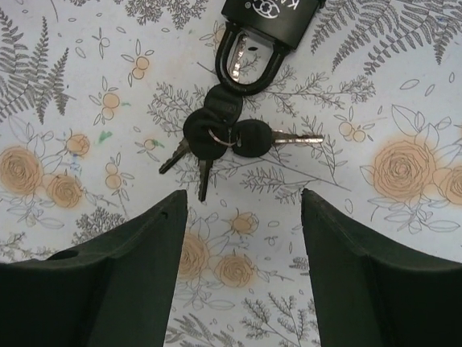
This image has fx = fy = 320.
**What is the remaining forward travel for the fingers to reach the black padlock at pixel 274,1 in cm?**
10.7

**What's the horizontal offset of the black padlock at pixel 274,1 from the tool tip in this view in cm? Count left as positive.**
-1.7

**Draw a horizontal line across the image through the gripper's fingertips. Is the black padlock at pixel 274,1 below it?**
no

